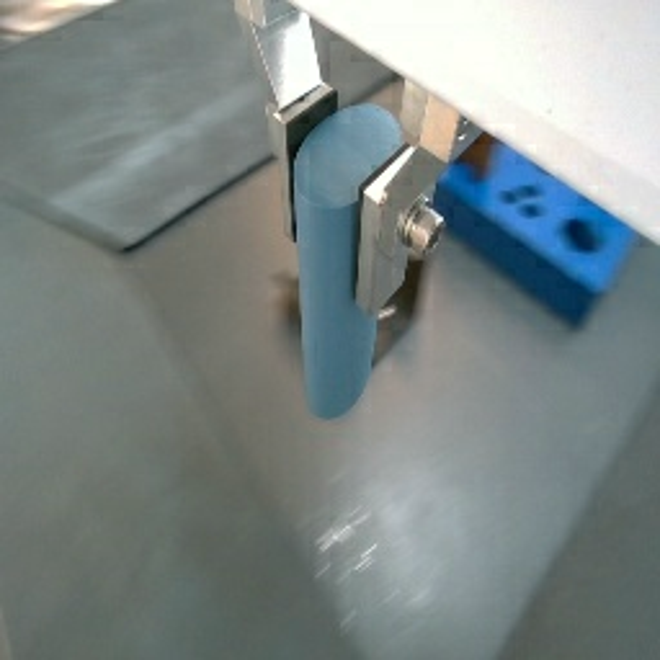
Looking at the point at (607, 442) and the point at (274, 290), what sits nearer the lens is the point at (607, 442).
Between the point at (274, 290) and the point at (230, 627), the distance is 28.3 cm.
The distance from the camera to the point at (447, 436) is 38.9 cm.
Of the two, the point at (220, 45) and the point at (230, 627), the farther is the point at (220, 45).
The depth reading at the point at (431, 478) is 37.1 cm.
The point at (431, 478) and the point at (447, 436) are 3.7 cm apart.
